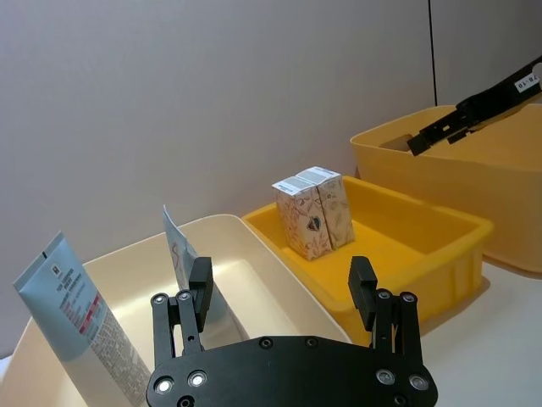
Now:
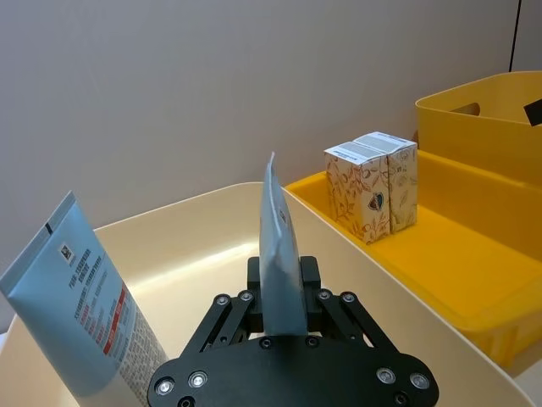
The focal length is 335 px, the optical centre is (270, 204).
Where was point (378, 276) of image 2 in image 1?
[291, 280]
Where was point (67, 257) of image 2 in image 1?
[56, 273]
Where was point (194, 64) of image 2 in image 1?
[160, 127]
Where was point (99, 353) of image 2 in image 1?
[76, 332]
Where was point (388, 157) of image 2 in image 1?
[317, 187]
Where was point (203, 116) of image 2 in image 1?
[171, 166]
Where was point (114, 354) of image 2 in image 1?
[87, 334]
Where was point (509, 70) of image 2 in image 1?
[435, 105]
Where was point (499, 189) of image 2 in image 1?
[406, 206]
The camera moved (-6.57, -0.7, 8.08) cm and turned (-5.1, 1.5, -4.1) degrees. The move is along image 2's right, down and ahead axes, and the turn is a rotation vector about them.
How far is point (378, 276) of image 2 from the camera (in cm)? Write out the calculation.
In image 1: (291, 280)
Lens distortion: small
Corrected for the turn = (291, 280) rotated by (5.1, -1.5, 4.1) degrees = (278, 250)
Disparity in x = 278 - 378 = -100 px
Pixels from centre = 278 - 270 = 8 px
Depth = (focal length · move right - pixels from centre · move ahead) / disparity = (335 · (-6.57) - 8 · 8.08) / (-100) = (-2200.95 - 64.64) / (-100) = -2265.59 / (-100) = 22.7 cm
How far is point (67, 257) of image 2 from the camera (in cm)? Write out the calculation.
In image 1: (56, 273)
Lens distortion: small
Corrected for the turn = (56, 273) rotated by (5.1, -1.5, 4.1) degrees = (43, 228)
Disparity in y = 228 - 257 = -29 px
Pixels from centre = 228 - 204 = 24 px
Depth = (focal length · move down - pixels from centre · move ahead) / disparity = (335 · (-0.7) - 24 · 8.08) / (-29) = (-234.5 - 193.92) / (-29) = -428.42 / (-29) = 14.8 cm
